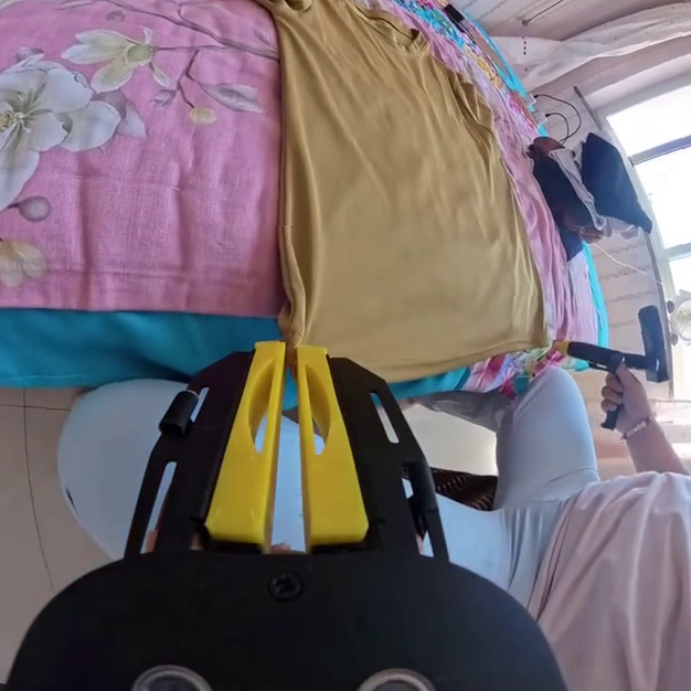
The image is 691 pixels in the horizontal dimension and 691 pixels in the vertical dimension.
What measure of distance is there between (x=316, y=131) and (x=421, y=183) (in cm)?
14.9

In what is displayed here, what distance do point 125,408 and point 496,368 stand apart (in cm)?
52.8

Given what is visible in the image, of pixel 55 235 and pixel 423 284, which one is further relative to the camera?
pixel 423 284

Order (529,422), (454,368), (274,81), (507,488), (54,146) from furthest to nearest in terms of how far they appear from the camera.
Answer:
(529,422) > (507,488) > (454,368) > (274,81) > (54,146)

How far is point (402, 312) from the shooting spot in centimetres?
31.6

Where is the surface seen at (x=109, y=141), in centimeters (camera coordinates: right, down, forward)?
(-15.3, -13.9, 14.1)

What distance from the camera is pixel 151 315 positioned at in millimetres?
183

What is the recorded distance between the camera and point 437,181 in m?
0.372

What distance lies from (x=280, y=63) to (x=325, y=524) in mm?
376

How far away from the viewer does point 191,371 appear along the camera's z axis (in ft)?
0.730

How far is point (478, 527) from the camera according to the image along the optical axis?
311 millimetres

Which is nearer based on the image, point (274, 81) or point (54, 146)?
point (54, 146)

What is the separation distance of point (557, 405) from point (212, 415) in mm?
715

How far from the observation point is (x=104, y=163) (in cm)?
14.0

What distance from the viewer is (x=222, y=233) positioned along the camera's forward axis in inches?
7.77

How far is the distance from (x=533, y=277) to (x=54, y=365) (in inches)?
27.77

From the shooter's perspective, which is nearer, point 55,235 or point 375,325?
point 55,235

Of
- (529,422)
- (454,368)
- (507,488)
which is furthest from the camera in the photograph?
(529,422)

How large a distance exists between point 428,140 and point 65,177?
0.435 meters

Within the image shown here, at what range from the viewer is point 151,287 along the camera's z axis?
175mm

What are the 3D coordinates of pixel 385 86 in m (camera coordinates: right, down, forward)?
(0.070, -0.359, 0.347)

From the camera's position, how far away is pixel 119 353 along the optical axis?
0.189 m

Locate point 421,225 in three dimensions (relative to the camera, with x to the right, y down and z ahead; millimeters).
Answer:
(89, -134, 336)
